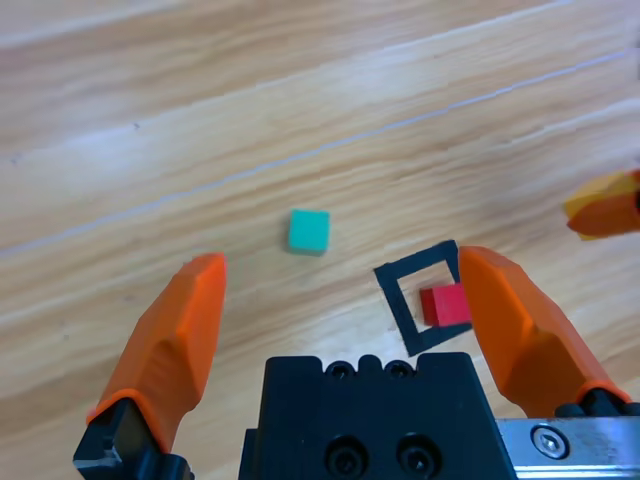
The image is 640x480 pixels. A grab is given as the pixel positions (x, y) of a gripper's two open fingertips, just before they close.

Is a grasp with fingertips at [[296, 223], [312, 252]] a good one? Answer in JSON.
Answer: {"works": false, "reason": "too_narrow"}

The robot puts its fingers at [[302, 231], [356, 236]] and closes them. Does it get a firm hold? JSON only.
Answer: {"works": false, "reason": "finger_hits_object"}

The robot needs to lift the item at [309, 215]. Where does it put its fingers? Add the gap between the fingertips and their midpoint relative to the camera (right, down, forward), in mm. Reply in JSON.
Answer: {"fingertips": [[280, 234], [335, 238]], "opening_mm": 60, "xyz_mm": [-12, -7, 431]}

